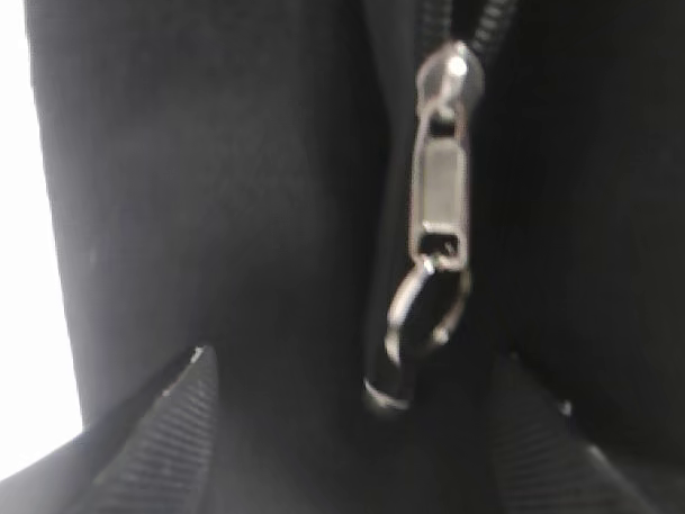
what is the distance from camera to the spot at pixel (477, 361) minus the distance to the spot at pixel (165, 499) Answer: 1.7 inches.
distance camera the spot at pixel (142, 409) Answer: 3.6 inches.
Is the spot at pixel (190, 443) nearer the camera than the spot at pixel (667, 508), or is it the reverse? Answer: The spot at pixel (667, 508).
